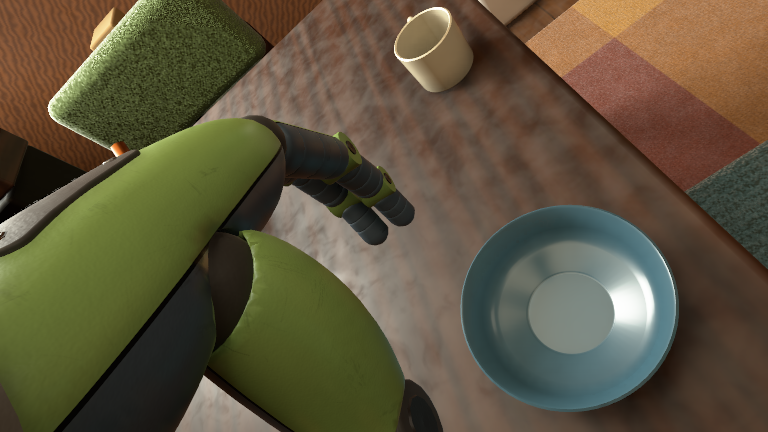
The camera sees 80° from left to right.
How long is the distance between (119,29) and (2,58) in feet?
2.48

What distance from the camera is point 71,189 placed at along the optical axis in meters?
0.07

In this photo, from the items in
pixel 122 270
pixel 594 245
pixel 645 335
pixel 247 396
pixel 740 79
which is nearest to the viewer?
pixel 122 270

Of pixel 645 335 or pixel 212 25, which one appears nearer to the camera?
pixel 645 335

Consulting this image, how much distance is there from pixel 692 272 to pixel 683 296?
0.02 metres

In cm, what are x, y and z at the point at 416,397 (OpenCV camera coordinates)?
(0.8, 4.2, 10.7)

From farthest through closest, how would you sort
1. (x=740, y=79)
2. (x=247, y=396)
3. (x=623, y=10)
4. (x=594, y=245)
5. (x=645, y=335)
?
(x=623, y=10) → (x=740, y=79) → (x=594, y=245) → (x=645, y=335) → (x=247, y=396)

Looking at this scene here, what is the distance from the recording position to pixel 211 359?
7.8 centimetres

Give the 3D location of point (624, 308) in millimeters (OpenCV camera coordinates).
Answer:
(209, 80, 397)

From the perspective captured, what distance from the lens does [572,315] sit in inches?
16.64

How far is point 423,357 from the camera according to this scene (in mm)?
500

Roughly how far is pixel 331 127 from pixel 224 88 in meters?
1.26

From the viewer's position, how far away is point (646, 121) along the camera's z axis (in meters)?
1.25

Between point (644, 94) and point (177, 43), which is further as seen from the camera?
point (177, 43)

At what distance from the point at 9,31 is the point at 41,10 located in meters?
0.17

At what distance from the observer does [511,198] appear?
0.52 m

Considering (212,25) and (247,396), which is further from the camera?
(212,25)

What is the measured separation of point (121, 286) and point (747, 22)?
159.5 centimetres

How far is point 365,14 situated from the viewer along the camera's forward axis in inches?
34.37

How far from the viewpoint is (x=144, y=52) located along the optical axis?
5.449 ft

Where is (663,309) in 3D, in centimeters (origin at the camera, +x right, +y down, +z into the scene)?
(22.2, 7.4, 36.3)

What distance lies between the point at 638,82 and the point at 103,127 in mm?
1906

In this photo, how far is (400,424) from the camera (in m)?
0.10
